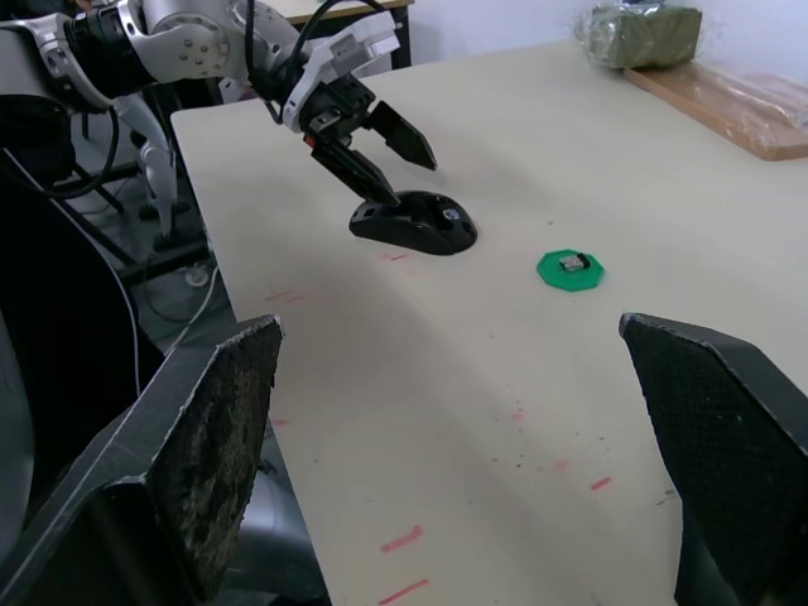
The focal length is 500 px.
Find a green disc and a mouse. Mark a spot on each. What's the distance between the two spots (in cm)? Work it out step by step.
Green disc: at (562, 268), depth: about 37.4 cm
Mouse: at (431, 224), depth: about 40.0 cm
Gap across the image: about 10.5 cm
Depth gap = 40.0 - 37.4 = 2.6 cm
Total distance = sqrt(gap across the image^2 + depth gap^2) = sqrt(10.5^2 + 2.6^2) = 10.8 cm
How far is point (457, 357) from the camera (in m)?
0.314
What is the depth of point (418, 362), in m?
0.313
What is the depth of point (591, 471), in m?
0.249
